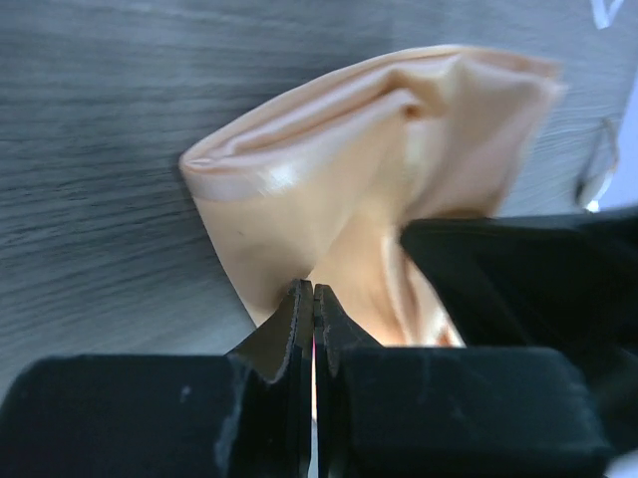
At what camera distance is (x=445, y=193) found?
16.5 centimetres

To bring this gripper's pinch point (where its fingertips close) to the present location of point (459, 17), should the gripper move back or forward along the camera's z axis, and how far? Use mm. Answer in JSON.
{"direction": "forward", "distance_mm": 39}

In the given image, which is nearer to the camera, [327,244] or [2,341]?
[2,341]

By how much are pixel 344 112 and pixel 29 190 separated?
0.098 metres

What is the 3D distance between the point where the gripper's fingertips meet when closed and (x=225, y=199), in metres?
0.048

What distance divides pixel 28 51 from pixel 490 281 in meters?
0.147

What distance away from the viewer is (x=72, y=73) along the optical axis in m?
0.091

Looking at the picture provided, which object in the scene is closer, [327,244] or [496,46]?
[327,244]

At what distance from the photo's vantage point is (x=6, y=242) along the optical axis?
9.3cm

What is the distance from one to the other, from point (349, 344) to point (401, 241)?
94 millimetres

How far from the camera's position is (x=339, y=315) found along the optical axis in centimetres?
10.5

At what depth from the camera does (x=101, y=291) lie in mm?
111

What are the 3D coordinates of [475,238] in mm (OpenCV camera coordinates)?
(56, -1, 142)

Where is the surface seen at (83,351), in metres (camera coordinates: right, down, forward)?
(-0.069, 0.032, 0.113)

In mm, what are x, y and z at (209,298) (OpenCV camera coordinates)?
(-39, 20, 138)

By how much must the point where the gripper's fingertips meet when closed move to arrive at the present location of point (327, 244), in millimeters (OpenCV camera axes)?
(6, -17, 0)

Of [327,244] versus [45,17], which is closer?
[45,17]

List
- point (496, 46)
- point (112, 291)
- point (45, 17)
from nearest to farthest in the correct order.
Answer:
point (45, 17) < point (112, 291) < point (496, 46)

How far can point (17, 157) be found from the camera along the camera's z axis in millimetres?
89

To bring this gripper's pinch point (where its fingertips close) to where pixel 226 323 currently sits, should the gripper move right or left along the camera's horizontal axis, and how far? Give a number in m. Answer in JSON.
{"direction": "left", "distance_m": 0.032}

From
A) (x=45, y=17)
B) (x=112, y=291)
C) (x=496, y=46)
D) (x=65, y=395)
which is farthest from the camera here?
(x=496, y=46)

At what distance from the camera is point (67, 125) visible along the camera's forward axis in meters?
0.094

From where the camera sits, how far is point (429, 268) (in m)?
0.164

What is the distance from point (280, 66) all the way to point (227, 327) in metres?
0.095

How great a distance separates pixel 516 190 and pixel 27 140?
1.038 ft

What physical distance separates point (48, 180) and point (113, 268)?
2.9cm

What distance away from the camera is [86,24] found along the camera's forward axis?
9.0 centimetres
